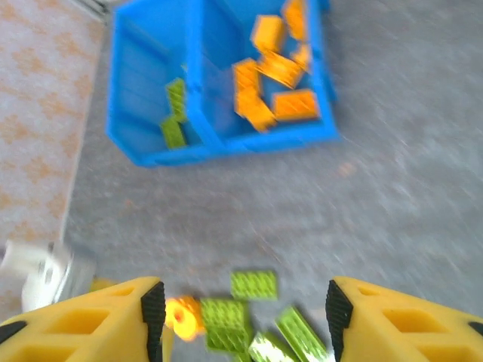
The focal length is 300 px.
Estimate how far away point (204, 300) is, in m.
0.409
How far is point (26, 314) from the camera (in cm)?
6.7
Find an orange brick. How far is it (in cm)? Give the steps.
Pixel: (294, 105)
Opposite edges: (293, 90), (297, 119)
Span in pixels = sqrt((297 - 293)**2 + (119 - 90)**2) = 29 px
Physical span ~ 3.9 cm
Depth = focal length * physical span / span in pixels = 300 * 3.9 / 29 = 40.3 cm
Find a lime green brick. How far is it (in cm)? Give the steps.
Pixel: (267, 348)
Opposite edges: (249, 346), (287, 346)
Span in pixels = 287 - 249 = 38 px
Physical span ~ 4.8 cm
Depth = focal length * physical span / span in pixels = 300 * 4.8 / 38 = 37.9 cm
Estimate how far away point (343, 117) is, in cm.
37.8
